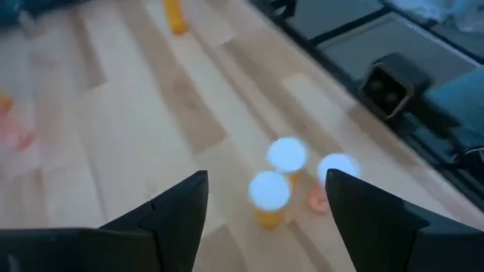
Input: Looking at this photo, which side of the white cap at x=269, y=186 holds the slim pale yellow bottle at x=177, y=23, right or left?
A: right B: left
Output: B
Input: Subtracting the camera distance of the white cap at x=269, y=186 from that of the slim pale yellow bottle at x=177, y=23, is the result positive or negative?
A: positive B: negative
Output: A
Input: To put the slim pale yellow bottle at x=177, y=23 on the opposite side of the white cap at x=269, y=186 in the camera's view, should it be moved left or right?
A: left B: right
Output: B
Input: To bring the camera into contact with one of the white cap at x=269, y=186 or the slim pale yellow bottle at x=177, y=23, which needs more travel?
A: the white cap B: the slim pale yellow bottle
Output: B
